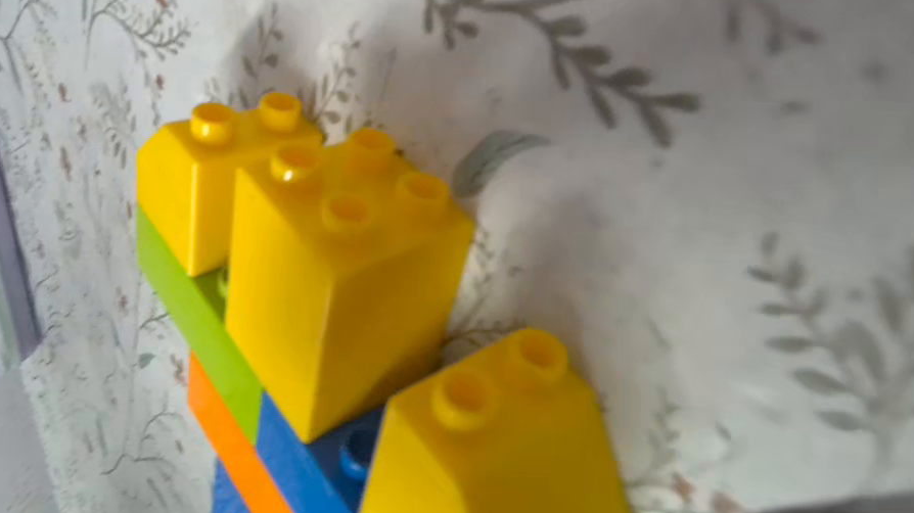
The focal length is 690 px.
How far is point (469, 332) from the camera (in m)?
0.133
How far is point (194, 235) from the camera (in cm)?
14.7
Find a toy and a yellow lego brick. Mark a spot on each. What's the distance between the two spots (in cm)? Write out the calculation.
Toy: at (191, 157), depth ≈ 14.0 cm
Yellow lego brick: at (492, 511), depth ≈ 9.6 cm
Offset in the image plane ≈ 7.5 cm
Depth offset = 14.0 - 9.6 = 4.4 cm
Straight-line distance = √(offset in the image plane² + depth offset²) = √(7.5² + 4.4²) = 8.7 cm
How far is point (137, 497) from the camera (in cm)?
38.9
